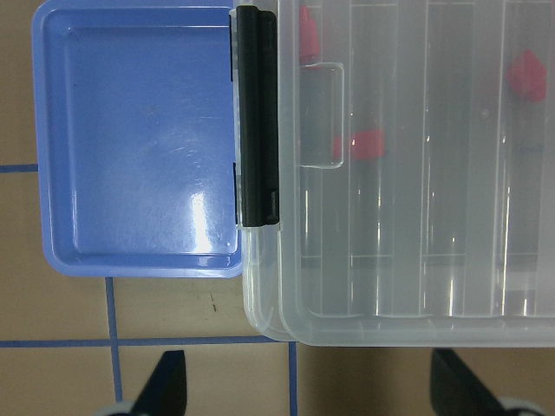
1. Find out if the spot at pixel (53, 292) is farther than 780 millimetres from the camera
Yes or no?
no
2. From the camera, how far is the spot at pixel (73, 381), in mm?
541 millimetres
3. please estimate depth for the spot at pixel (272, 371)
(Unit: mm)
533 millimetres
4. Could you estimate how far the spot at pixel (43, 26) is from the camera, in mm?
479 millimetres
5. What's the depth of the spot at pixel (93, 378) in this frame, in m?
0.54 metres
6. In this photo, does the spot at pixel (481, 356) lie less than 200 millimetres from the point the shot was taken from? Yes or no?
no
